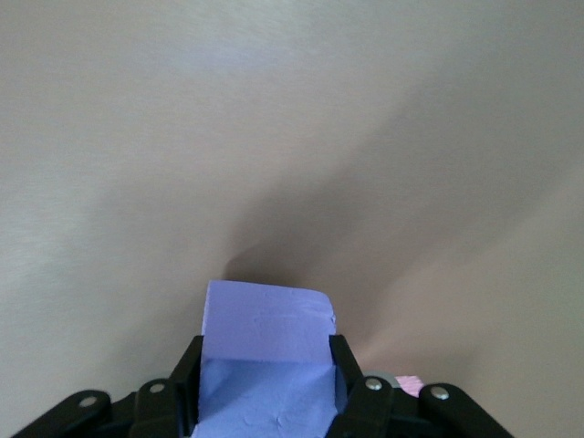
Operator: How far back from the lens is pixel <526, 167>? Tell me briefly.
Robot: In camera coordinates, pixel <526, 167> has a depth of 19.2 centimetres.
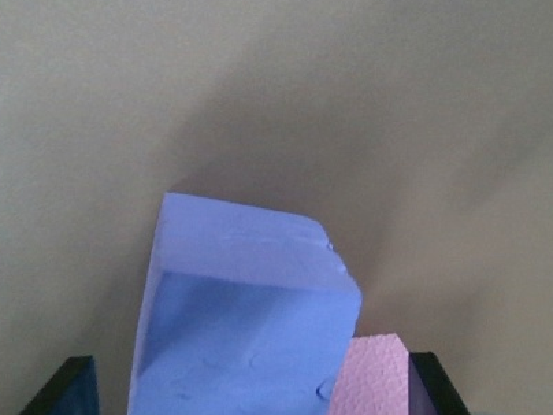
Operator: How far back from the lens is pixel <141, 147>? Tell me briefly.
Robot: In camera coordinates, pixel <141, 147> has a depth of 18.8 centimetres.
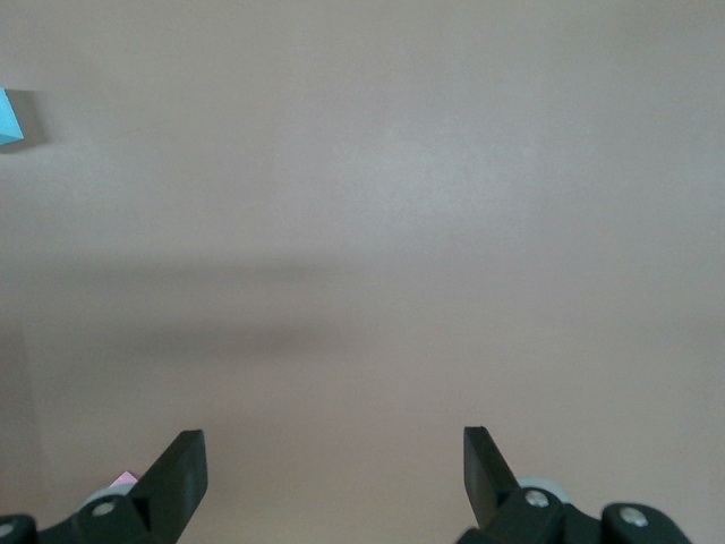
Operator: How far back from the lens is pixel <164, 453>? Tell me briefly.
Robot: In camera coordinates, pixel <164, 453> has a depth of 13.4 centimetres.
